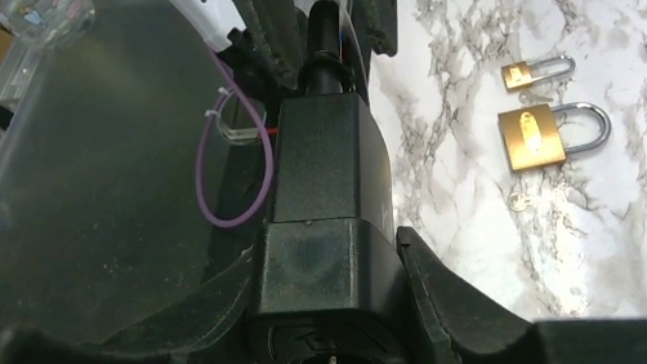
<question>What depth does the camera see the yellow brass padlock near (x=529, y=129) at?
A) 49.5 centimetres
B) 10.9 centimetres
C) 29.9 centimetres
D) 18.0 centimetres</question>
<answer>A)</answer>
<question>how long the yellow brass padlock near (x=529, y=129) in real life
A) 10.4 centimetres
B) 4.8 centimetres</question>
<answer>A)</answer>
